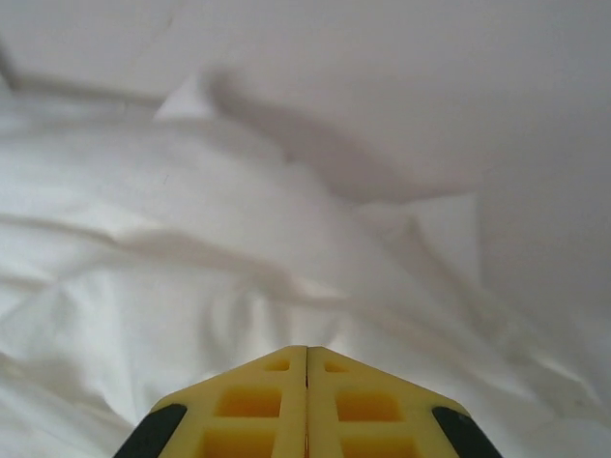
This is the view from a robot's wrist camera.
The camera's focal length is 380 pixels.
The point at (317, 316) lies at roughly 15.9 cm from the camera.
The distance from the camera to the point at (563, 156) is 15.8 cm.
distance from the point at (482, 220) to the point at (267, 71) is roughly 12.1 cm
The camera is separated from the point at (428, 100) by 16.9 cm.
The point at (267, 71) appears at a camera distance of 18.3 cm.
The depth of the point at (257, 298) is 16.4 cm.
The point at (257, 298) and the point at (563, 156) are 14.2 cm apart.
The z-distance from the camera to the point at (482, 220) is 16.2 cm.
